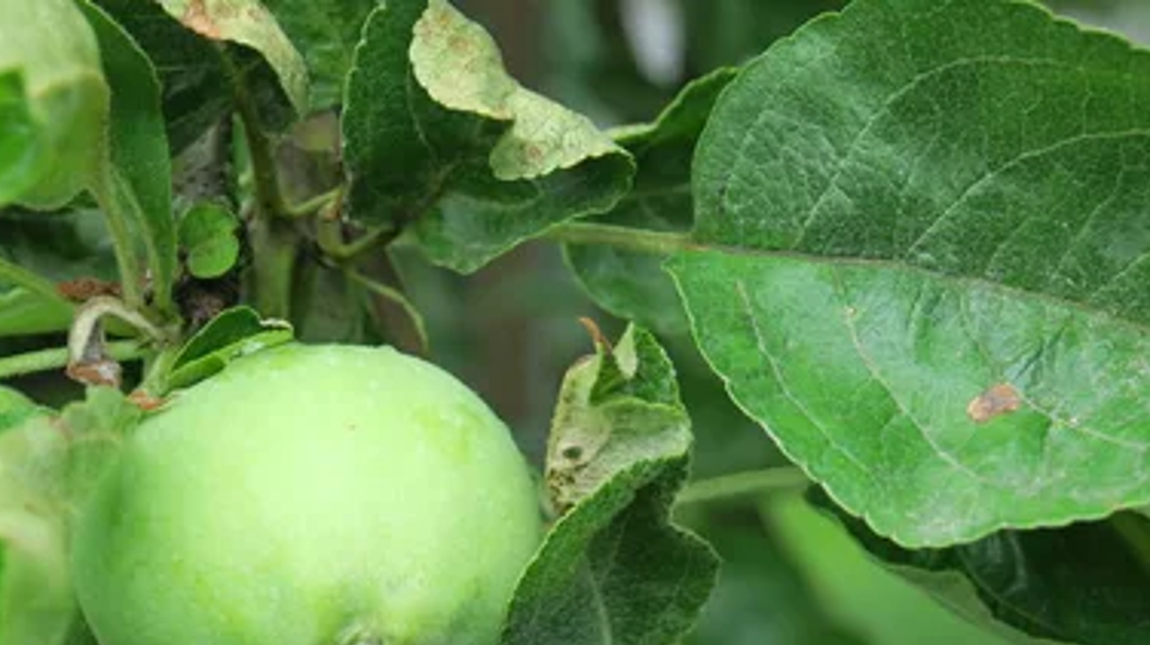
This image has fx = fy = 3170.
- From the camera's point of view, which is nearer: the green apple near (307, 548) or the spot at (1096, 563)?
- the green apple near (307, 548)
- Is the spot at (900, 108) less than 76 cm away from where the picture was taken?
- yes
- Give me the depth of the spot at (665, 594).
- 36.9 cm
- Please determine how far apart the green apple near (307, 548) and the spot at (665, 594) are.
- 5.6 cm
- 70 cm — is the spot at (897, 233) closer than that to the camera?
- yes
- Determine the distance from the spot at (1096, 563) to the spot at (900, 108).
- 7.1 cm
